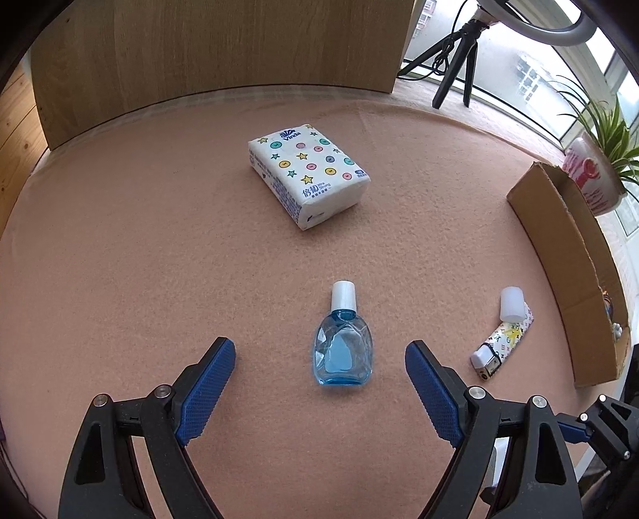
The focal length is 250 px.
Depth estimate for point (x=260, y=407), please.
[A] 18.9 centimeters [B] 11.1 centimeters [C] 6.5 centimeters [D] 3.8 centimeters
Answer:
B
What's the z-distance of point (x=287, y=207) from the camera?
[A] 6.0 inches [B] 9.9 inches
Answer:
A
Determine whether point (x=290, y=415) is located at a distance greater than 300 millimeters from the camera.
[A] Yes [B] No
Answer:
B
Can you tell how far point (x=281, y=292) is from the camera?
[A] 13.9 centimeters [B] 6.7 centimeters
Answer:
A
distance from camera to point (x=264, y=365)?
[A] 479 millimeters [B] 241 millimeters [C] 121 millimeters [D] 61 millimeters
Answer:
C
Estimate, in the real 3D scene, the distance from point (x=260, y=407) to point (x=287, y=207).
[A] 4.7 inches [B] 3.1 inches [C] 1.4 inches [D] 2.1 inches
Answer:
A
